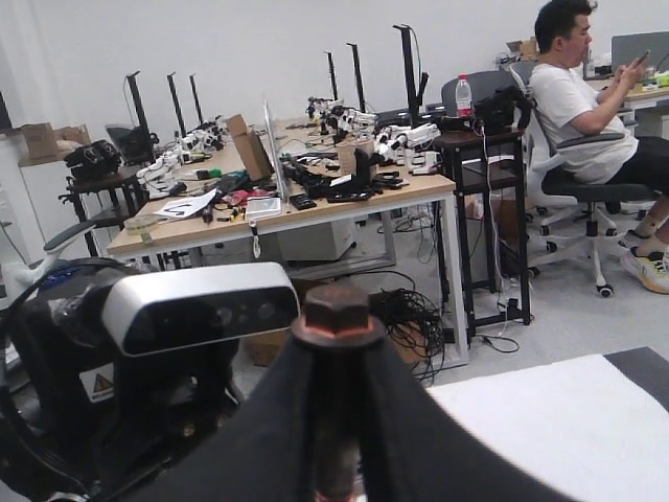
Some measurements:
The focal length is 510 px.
- measured depth of the spot at (417,446): 0.073 m.
- the spot at (465,485) depth estimate: 0.063 m.
- the spot at (212,99) depth from viewpoint: 4.291 m.
- the spot at (145,396) distance from lens: 0.215 m.
- nearest to cam (the spot at (46,368)|the spot at (77,161)): The spot at (46,368).
- straight-line distance the spot at (77,161) to the spot at (188,202): 0.794 m.
- distance from the spot at (465,485) to the spot at (145,396): 0.183 m.
- distance from camera to the spot at (188,202): 2.016 m.
